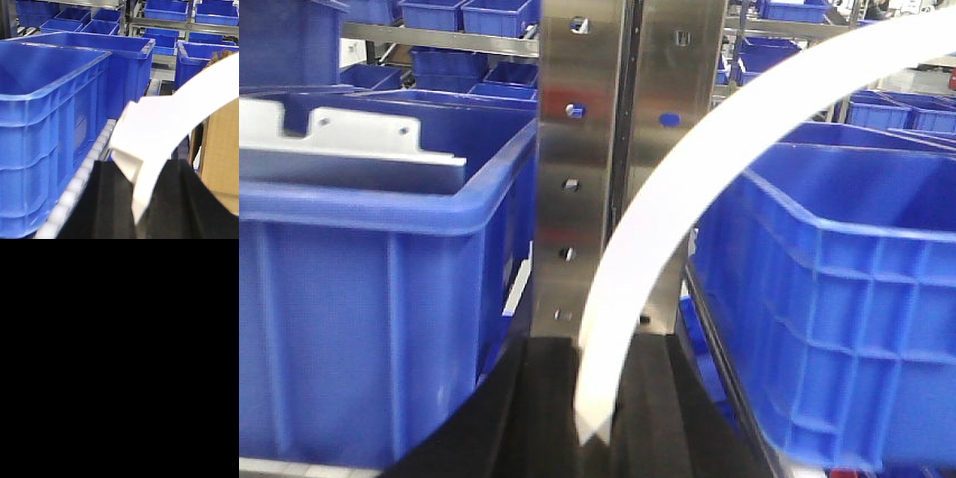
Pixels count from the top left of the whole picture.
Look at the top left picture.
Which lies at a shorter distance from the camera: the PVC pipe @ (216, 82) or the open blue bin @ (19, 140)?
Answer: the PVC pipe
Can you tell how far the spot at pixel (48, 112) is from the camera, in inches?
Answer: It's 13.8 in away.
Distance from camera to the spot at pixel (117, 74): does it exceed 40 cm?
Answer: yep
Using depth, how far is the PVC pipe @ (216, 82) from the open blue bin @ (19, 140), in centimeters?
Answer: Roughly 25.7 cm.
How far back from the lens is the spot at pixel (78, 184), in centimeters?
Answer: Maybe 50.2 cm.
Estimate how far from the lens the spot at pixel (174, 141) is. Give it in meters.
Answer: About 0.096 m.
